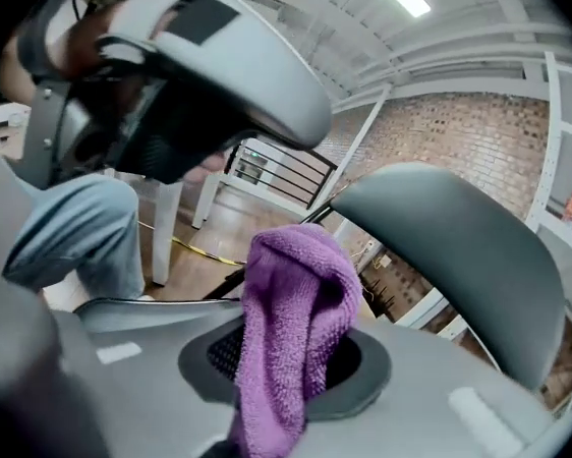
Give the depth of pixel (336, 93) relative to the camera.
about 2.80 metres
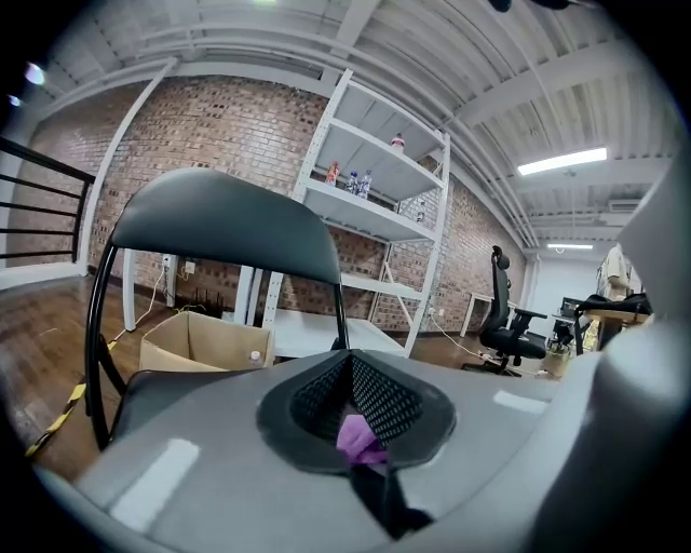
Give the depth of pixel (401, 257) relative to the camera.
about 1.73 metres
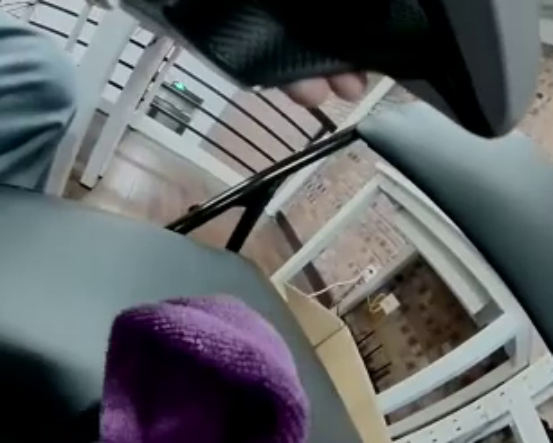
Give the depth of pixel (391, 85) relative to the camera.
about 2.30 metres
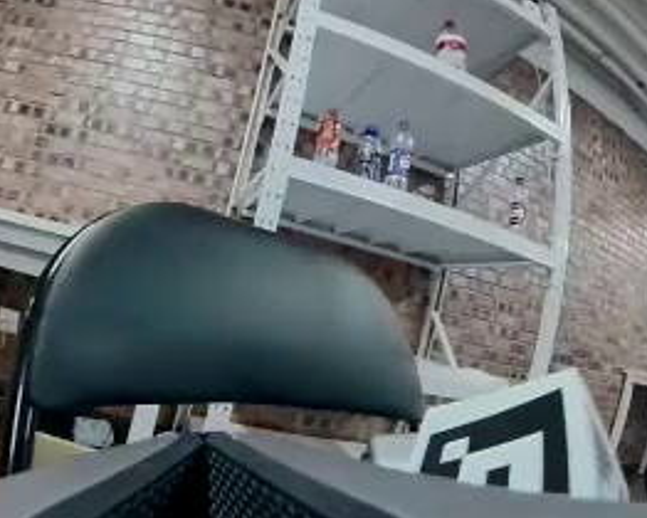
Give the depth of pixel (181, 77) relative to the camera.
about 1.35 metres
